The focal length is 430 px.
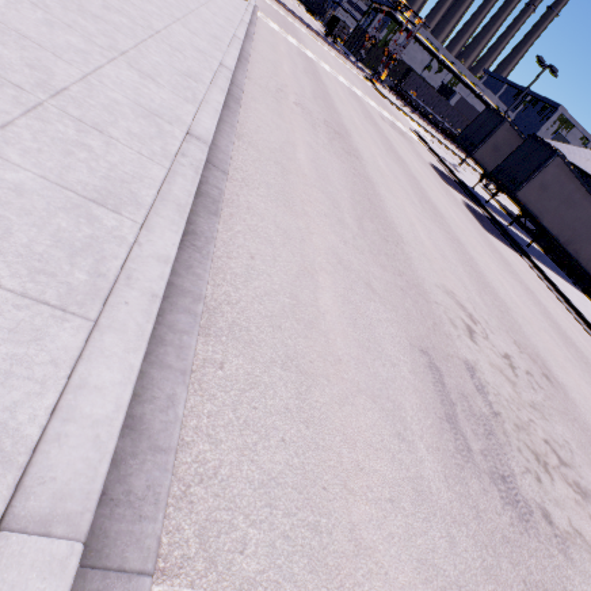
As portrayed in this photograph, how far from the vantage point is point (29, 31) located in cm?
529

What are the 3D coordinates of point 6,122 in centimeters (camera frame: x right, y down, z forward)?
(-238, -145, 383)

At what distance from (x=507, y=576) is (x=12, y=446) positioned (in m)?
3.92

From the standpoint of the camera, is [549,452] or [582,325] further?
[582,325]

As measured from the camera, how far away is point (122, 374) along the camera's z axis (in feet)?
8.93

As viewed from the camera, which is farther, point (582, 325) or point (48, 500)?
point (582, 325)

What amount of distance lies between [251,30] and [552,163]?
49.0 ft

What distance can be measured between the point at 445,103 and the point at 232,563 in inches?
2682

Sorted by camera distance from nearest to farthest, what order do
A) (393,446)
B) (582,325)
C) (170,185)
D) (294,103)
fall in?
(393,446), (170,185), (294,103), (582,325)

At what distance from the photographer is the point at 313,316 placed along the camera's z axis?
16.3 ft

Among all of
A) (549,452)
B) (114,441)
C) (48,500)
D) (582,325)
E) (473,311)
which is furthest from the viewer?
(582,325)

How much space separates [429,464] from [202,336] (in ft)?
8.23

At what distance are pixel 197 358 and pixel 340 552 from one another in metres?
1.72

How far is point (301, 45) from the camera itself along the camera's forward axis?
2943 cm

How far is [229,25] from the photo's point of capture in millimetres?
14752

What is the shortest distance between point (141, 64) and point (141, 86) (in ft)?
3.03

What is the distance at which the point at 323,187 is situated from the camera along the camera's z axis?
28.4ft

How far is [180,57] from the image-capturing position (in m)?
8.30

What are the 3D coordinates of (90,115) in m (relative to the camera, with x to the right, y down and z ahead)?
(-2.12, -1.90, 4.71)

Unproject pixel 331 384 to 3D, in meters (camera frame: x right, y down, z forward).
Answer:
(0.37, 0.85, 4.27)

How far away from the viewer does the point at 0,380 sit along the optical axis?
236cm

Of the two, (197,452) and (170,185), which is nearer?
(197,452)

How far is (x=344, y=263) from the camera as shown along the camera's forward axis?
6560mm
